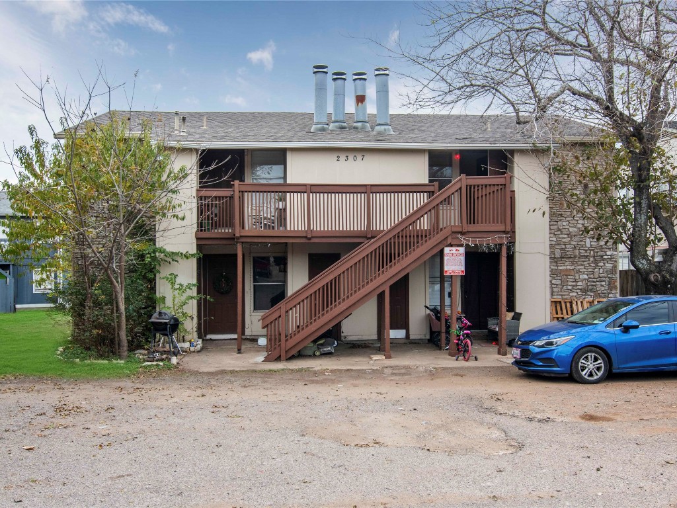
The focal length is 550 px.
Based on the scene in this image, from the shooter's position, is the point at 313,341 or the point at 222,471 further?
the point at 313,341

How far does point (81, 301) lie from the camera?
12.8 m

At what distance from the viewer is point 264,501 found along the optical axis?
4715 millimetres

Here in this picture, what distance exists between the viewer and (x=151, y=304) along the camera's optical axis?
567 inches

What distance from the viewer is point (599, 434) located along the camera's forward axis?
6488 mm

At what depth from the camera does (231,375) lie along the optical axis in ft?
35.6

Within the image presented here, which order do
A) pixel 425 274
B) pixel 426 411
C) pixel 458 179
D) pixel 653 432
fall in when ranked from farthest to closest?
pixel 425 274 > pixel 458 179 > pixel 426 411 > pixel 653 432

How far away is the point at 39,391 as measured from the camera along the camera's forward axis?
30.4 ft

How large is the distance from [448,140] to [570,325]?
22.8ft

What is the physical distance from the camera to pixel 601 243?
596 inches

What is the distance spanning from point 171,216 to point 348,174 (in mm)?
4793

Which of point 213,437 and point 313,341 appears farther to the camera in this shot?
point 313,341

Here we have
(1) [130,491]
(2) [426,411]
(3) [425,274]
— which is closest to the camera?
(1) [130,491]

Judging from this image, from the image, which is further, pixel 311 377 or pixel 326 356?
pixel 326 356

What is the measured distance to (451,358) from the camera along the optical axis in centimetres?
1249

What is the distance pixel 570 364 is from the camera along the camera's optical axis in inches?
361

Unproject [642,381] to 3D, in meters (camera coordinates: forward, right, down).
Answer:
(9.40, 5.25, 2.20)

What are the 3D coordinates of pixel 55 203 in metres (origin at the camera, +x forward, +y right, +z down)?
(11.79, -6.01, -1.07)

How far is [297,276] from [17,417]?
27.7ft

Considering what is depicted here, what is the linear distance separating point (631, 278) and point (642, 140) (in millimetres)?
8849

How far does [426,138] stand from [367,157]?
5.78ft

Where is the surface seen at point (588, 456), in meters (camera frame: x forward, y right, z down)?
(5.70, 2.60, 2.11)

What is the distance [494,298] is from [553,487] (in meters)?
11.7
